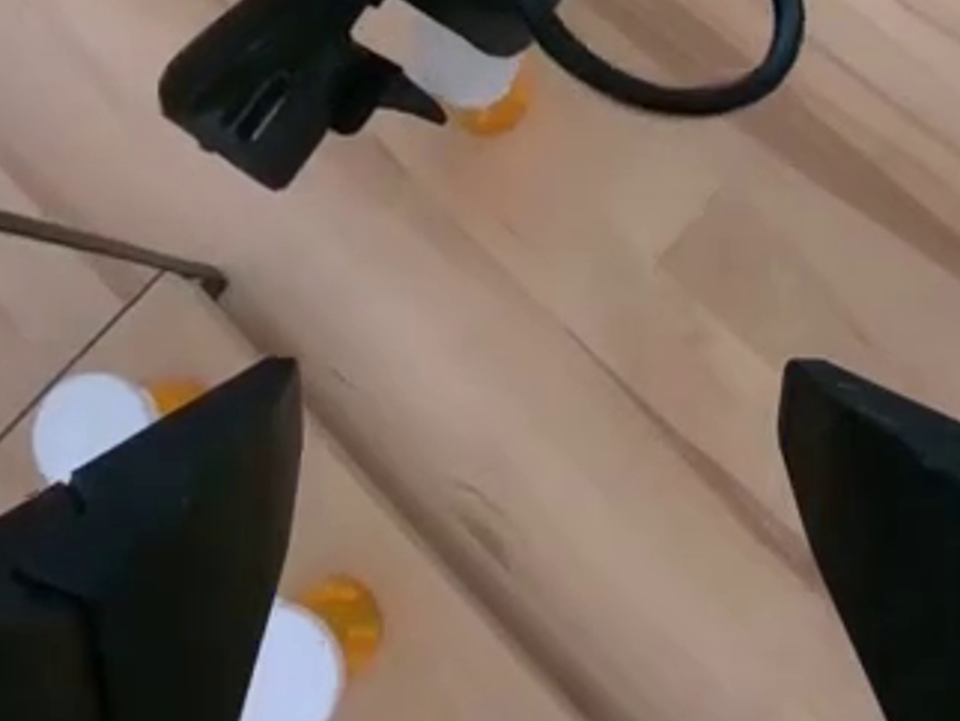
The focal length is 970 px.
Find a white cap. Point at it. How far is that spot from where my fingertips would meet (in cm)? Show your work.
Where the fingertips would meet: at (553, 395), depth ≈ 10.9 cm
White cap: at (93, 412), depth ≈ 33.5 cm
Forward = object depth − fingertip depth = 33.5 − 10.9 = 22.6 cm
Right of the fingertips ≈ -13.8 cm
Down from the fingertips ≈ 4.5 cm
Total distance = √(forward² + right² + down²) = √(22.6² + (-13.8)² + 4.5²) = 26.9 cm
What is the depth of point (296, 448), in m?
0.104
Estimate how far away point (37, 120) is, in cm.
48.2
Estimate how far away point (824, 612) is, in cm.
38.4
